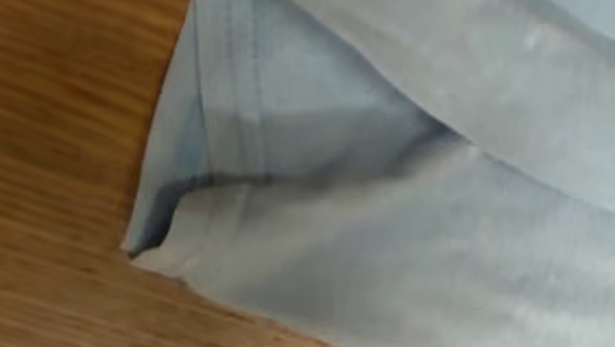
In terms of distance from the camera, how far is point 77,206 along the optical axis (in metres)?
0.203

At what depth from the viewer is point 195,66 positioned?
0.192m

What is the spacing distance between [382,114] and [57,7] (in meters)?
0.087

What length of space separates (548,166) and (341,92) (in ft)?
0.198

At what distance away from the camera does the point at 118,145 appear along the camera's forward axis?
0.198 m

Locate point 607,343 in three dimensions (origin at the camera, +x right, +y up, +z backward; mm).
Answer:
(94, -53, -211)

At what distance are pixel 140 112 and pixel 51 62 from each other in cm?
2.5

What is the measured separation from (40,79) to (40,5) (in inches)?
0.73

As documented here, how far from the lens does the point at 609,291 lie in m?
0.207

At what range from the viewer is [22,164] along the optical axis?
0.200m

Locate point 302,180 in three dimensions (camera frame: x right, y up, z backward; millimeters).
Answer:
(-1, -2, -199)

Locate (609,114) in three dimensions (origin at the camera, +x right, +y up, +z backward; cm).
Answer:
(8.2, 1.6, -18.8)

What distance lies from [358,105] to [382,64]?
0.049ft

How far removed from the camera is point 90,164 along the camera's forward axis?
0.200 metres

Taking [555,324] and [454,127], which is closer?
[454,127]

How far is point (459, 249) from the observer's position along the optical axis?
0.204 metres

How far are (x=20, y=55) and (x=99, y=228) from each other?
0.162 feet

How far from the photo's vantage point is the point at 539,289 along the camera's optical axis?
0.680 ft

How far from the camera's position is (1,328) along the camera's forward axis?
0.212m
